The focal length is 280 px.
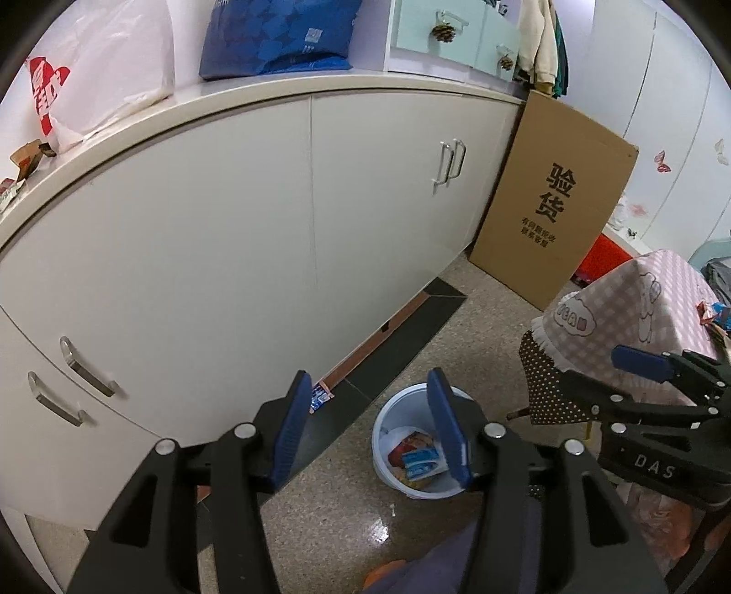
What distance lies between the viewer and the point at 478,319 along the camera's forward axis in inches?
40.69

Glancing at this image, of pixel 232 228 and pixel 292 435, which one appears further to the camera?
pixel 232 228

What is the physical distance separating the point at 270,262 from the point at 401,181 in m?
0.282

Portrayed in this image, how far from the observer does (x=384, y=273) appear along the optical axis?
25.85 inches

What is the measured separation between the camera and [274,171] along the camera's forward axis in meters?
0.268

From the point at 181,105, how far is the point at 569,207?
110.6 cm

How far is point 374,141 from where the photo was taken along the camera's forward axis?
0.356m

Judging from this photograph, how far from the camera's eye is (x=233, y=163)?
0.224m

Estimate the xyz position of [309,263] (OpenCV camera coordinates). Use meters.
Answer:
(-0.088, -0.064, 0.420)

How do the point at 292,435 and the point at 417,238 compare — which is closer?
the point at 292,435

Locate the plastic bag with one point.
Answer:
[98,69]

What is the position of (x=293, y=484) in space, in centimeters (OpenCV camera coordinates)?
(-19.6, 47.6, 62.2)

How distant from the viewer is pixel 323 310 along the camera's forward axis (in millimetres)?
540

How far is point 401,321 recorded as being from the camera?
99.3 cm

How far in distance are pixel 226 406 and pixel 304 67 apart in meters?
0.599

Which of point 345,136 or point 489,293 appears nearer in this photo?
point 345,136

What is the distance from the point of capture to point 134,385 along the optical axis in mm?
252

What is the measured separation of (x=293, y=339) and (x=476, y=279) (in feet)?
3.003

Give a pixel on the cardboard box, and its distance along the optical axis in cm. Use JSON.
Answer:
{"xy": [553, 204], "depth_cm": 82.3}
